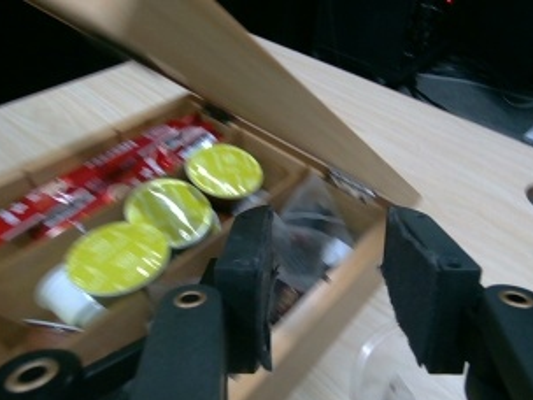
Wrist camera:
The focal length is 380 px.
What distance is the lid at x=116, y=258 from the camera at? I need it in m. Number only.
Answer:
0.204
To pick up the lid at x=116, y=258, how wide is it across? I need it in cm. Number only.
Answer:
5.3
